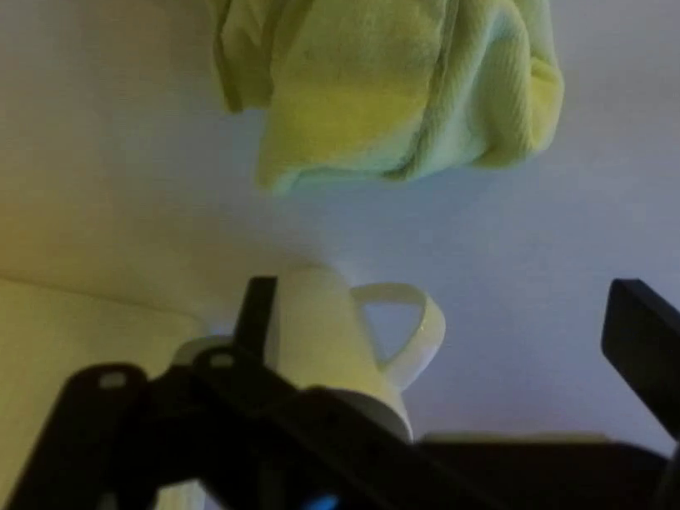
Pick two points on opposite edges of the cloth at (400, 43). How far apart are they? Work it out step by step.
Physical span ≈ 15.7 cm
Edge pixels: (214, 51), (552, 38)
Span in pixels = √((552 - 214)² + (51 - 38)²) = 338 px
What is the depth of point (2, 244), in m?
0.334
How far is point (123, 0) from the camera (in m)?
0.279
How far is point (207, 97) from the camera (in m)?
0.303
